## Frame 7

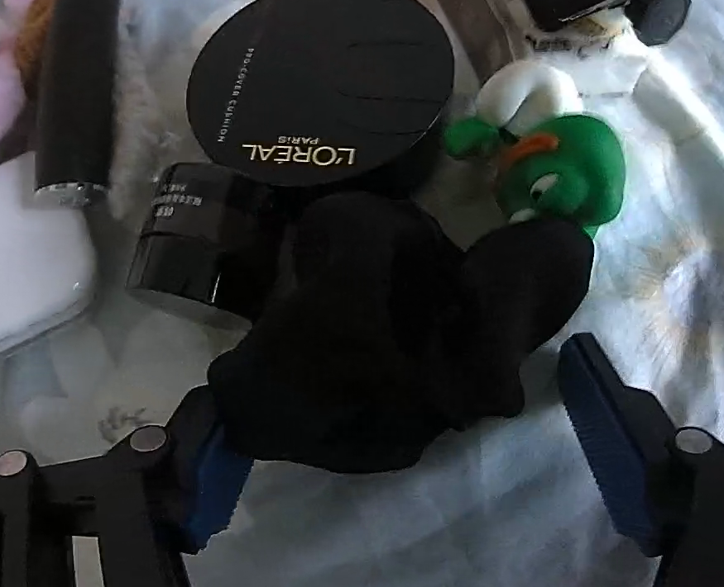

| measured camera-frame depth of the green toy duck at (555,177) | 11.5 cm |
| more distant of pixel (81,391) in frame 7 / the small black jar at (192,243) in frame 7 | pixel (81,391) in frame 7 |
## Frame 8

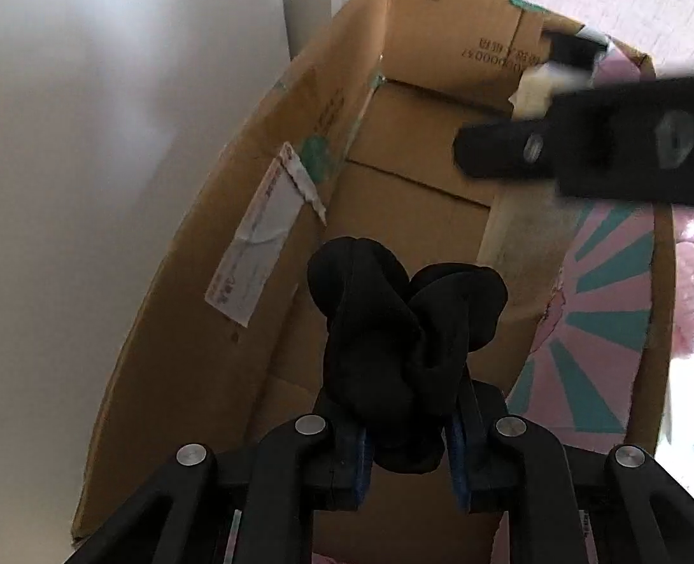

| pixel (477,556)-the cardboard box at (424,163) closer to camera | pixel (477,556) |
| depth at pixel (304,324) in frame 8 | 21.6 cm |
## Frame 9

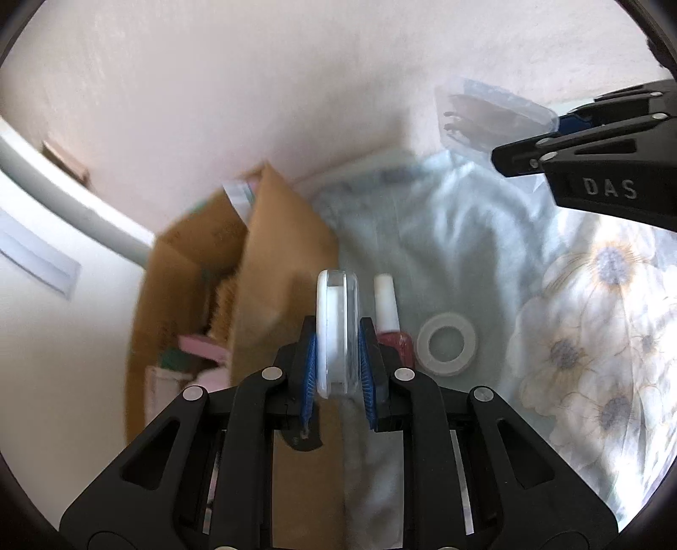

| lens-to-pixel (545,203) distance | 20.4 cm |
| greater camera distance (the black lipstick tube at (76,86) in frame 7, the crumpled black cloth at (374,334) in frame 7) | the black lipstick tube |
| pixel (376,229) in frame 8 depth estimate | 23.3 cm |
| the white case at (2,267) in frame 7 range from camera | 13.3 cm |
